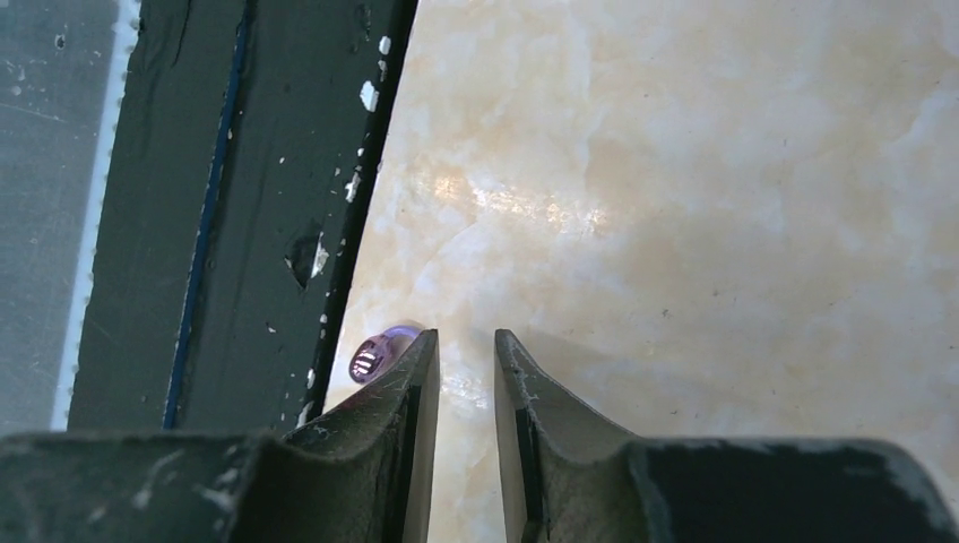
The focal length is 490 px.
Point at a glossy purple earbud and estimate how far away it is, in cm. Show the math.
Location: (381, 350)
Edge pixels: (352, 378), (405, 325)
Span in the image = sqrt((405 - 352)^2 + (378 - 325)^2) = 75 px
Real span ≈ 2.9 cm
Depth = focal length * real span / span in the image = 490 * 2.9 / 75 = 18.9 cm
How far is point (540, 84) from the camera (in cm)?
16.0
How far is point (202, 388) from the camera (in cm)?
20.1
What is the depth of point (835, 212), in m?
0.137
